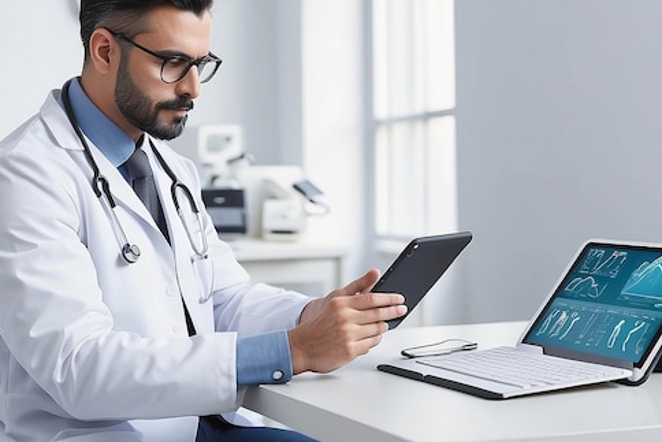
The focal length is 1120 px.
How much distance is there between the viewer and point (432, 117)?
12.6 feet

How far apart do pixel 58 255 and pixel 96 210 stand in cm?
15

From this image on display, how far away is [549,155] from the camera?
9.35 ft

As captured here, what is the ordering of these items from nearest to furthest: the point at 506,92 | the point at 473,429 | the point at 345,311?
the point at 473,429, the point at 345,311, the point at 506,92

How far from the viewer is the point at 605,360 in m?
1.43

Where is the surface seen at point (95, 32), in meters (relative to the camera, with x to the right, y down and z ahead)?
(-0.37, -0.29, 1.74)

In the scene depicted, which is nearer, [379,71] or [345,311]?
[345,311]

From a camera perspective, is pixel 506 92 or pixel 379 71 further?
pixel 379 71

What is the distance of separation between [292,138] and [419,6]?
82 centimetres

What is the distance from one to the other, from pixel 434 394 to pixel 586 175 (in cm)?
147

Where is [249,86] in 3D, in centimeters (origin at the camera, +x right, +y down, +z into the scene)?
(-33, -55, 458)

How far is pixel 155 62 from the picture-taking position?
1716 mm

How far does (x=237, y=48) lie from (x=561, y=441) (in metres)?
3.60

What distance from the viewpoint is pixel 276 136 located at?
4.64m

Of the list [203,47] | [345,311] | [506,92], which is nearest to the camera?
[345,311]

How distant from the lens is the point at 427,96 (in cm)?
394

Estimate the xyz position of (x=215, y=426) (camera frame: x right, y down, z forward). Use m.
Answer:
(-0.19, 0.34, 1.85)

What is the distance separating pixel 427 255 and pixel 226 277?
522 mm

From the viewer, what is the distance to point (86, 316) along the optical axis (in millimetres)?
1460

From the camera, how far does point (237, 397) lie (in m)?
1.45

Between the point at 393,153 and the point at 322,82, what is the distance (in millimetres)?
401

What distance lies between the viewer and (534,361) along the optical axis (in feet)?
4.85

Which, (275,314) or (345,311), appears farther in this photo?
(275,314)
